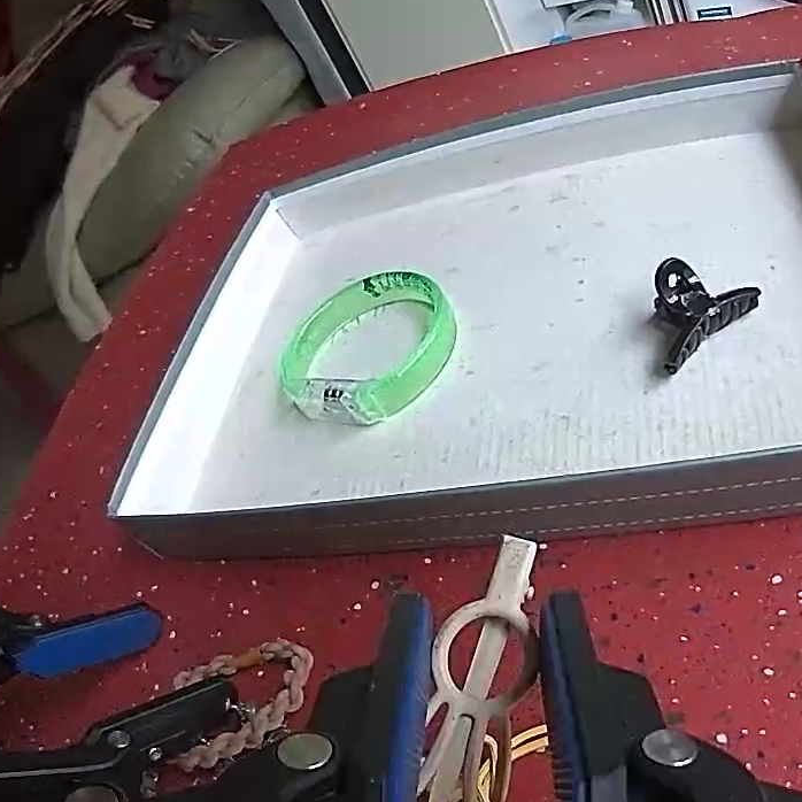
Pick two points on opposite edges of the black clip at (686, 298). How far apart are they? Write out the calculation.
Actual size ≈ 2.8 cm
Opposite edges: (659, 265), (714, 332)
Size in pixels = √((714 - 659)² + (332 - 265)²) = 87 px
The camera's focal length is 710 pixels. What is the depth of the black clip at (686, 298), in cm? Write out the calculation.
Distance = focal length × actual size / size in pixels = 710 × 2.8 / 87 = 22.9 cm
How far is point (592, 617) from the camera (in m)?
0.193
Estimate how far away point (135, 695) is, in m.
0.236
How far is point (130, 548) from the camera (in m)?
0.287
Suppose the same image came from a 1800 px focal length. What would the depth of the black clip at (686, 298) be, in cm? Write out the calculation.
Distance = focal length × actual size / size in pixels = 1800 × 2.8 / 87 = 57.9 cm
